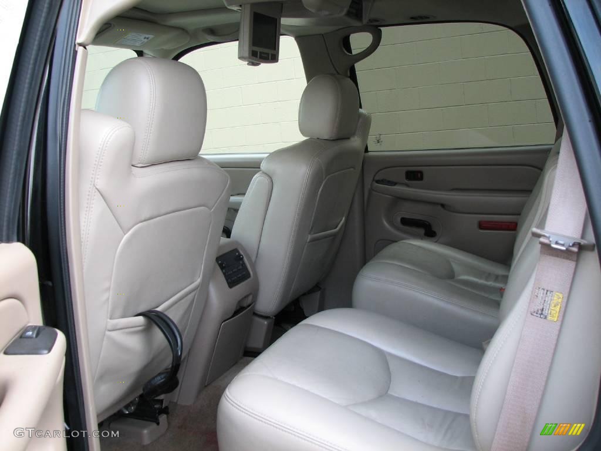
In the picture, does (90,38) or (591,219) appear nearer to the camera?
(591,219)

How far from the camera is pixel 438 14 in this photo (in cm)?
268

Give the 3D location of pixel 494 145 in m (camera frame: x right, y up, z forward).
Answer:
(1.00, 0.41, 2.98)

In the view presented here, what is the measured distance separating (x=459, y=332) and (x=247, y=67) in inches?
102

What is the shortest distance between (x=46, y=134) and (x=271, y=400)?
77 cm

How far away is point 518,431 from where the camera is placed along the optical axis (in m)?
1.06

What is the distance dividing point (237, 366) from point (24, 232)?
1504mm

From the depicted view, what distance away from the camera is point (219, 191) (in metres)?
1.77

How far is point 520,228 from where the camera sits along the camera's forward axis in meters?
2.44

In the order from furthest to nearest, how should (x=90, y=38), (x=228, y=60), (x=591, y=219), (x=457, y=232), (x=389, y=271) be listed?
(x=228, y=60)
(x=457, y=232)
(x=389, y=271)
(x=90, y=38)
(x=591, y=219)

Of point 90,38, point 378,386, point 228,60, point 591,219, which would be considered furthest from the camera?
point 228,60

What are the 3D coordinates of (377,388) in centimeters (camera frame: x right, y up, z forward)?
(21, -43, 154)

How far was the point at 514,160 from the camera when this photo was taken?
9.46ft

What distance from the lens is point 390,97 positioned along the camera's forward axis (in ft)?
10.3

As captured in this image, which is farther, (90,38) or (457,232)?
(457,232)

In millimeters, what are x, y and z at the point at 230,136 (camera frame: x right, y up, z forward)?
(-505, 646, 4184)

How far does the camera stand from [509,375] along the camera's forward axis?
42.7 inches

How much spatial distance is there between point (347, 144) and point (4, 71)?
5.45ft

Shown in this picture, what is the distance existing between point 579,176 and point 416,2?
5.79 ft

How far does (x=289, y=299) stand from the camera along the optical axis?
8.31 ft

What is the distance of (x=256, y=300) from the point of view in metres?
2.45

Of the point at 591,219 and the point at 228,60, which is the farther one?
the point at 228,60

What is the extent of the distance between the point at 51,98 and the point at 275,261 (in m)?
1.34
